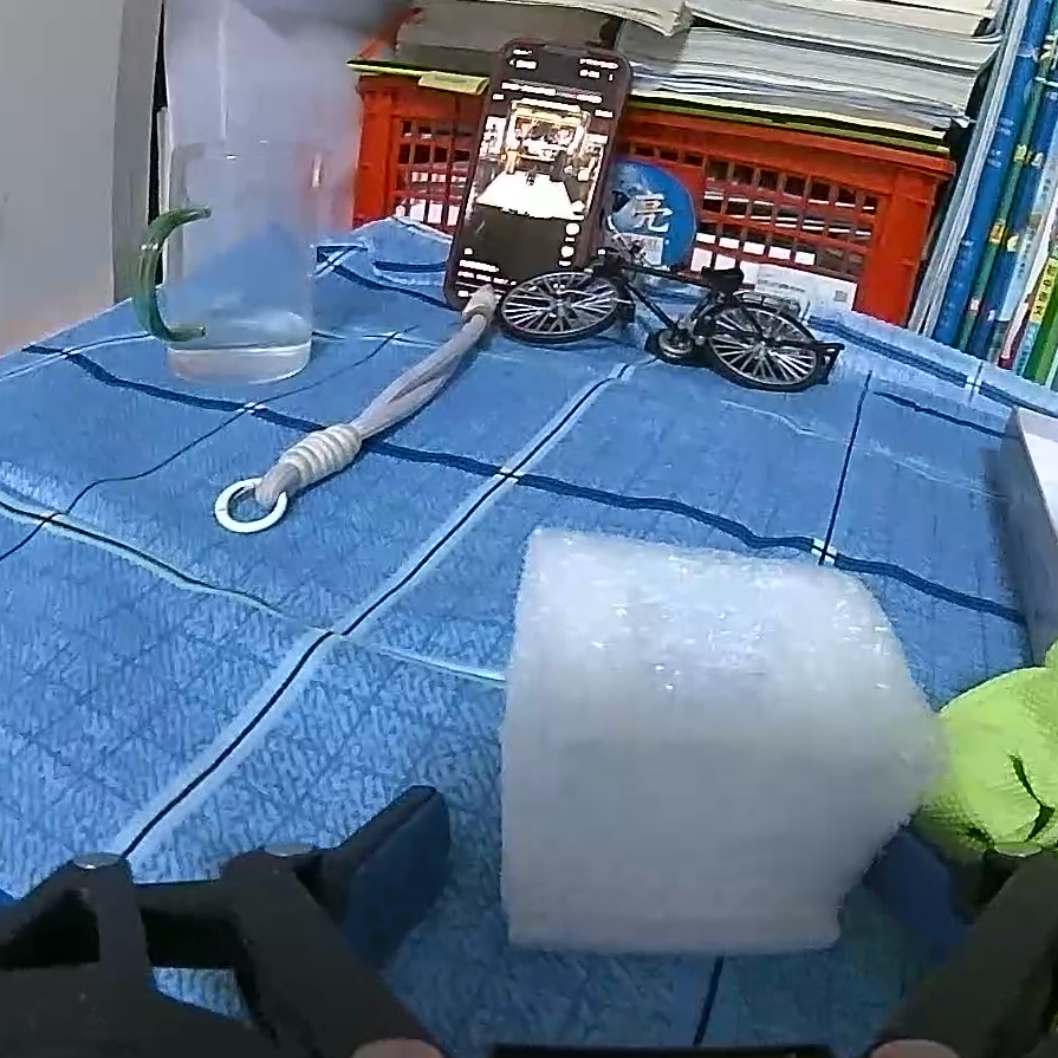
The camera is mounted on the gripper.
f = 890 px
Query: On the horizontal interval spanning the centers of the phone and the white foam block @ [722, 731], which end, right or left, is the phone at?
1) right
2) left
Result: 2
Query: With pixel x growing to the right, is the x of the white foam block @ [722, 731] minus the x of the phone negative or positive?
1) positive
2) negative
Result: 1
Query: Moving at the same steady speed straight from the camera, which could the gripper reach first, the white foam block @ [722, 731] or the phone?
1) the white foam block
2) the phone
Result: 1
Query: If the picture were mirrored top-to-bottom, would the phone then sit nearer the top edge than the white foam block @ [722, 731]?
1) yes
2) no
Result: 2
